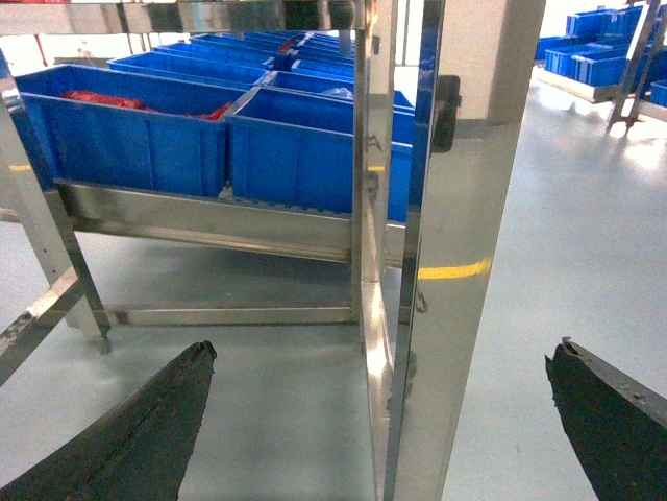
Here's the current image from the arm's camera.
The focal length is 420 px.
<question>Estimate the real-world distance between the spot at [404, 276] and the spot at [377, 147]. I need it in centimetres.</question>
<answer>Around 50.6 centimetres.</answer>
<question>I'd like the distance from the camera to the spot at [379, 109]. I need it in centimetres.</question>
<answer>The depth is 66.6 centimetres.</answer>
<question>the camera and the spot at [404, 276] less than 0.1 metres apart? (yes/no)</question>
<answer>no</answer>
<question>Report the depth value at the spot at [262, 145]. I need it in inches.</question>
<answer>It's about 32.6 inches away.</answer>
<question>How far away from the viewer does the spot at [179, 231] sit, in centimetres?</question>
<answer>Somewhere near 86.5 centimetres.</answer>
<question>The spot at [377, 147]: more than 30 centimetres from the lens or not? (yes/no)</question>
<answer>yes</answer>
